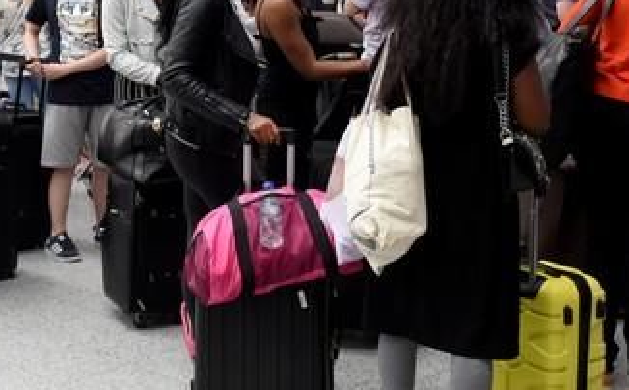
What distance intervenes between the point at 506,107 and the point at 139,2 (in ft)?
7.64

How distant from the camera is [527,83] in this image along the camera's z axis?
9.30ft

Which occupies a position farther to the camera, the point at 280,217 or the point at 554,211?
the point at 554,211

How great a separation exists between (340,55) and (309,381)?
1513 millimetres

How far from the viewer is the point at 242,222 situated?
3160 millimetres

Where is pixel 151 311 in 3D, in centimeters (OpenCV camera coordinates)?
(-62, 44, 454)

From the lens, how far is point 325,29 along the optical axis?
4657 mm

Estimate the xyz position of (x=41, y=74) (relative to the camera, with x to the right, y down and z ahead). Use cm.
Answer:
(-122, -54, 531)

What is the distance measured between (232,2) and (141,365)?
130cm

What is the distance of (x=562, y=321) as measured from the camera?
10.4 feet

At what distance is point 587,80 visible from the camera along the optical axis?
3.67m

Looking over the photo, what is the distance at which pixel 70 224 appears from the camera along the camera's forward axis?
6.40 m

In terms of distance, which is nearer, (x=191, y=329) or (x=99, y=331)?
(x=191, y=329)

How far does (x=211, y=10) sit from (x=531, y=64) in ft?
3.67

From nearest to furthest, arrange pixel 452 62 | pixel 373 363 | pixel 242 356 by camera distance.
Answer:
pixel 452 62 < pixel 242 356 < pixel 373 363

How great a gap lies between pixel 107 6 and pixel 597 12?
206cm

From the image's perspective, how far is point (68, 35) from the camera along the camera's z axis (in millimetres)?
5296

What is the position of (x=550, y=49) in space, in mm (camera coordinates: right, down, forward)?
(721, -444, 3587)

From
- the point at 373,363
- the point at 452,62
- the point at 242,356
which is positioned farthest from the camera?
the point at 373,363

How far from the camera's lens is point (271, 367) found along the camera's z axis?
3304mm

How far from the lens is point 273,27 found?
12.2 feet

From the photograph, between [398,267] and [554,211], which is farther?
[554,211]

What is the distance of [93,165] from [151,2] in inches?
47.5
